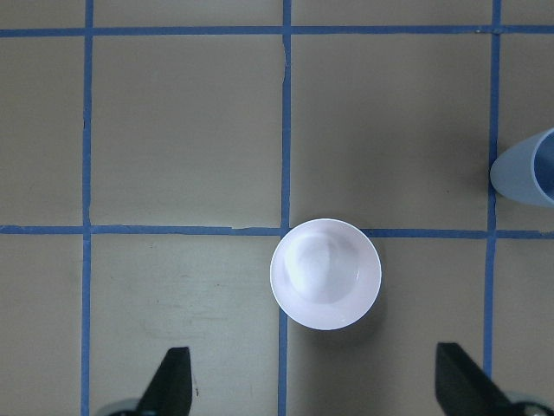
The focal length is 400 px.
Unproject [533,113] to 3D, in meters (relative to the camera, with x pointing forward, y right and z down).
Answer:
(0.463, 0.294, -0.111)

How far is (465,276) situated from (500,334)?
8.0 centimetres

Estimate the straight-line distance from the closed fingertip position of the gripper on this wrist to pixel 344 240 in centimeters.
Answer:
30.5

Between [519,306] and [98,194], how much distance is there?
1.687ft

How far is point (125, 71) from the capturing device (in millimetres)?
481

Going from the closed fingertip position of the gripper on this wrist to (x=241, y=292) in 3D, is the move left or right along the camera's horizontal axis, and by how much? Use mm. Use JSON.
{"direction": "left", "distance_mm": 58}

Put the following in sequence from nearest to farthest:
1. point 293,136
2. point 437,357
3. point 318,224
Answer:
point 437,357
point 318,224
point 293,136

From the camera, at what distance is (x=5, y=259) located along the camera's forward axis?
1.600ft

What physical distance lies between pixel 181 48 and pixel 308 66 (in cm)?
15.3

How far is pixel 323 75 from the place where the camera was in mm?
472

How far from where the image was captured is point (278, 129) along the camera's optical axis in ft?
1.556

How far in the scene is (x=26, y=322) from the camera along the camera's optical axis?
48.7 centimetres

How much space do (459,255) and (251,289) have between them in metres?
0.246

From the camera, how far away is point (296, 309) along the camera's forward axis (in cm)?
45.1

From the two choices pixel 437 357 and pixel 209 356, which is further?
pixel 209 356

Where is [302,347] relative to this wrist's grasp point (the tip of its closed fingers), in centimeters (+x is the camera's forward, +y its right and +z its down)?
(31.4, 1.5, 10.5)

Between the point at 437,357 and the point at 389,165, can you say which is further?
the point at 389,165

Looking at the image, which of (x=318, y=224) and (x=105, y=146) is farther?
(x=105, y=146)

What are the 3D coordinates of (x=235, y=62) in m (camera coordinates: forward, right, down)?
(0.476, -0.052, -0.174)

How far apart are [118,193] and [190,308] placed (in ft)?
0.533

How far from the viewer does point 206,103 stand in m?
0.477

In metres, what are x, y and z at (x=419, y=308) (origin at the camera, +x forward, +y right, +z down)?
(0.469, 0.164, 0.115)

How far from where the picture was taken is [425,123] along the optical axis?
0.468 m

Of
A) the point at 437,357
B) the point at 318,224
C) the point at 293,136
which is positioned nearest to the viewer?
the point at 437,357

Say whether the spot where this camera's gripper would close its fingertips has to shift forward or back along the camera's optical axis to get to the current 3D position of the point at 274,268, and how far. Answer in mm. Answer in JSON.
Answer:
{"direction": "forward", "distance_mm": 296}

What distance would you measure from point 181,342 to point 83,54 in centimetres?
36.6

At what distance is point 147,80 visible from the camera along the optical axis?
480 millimetres
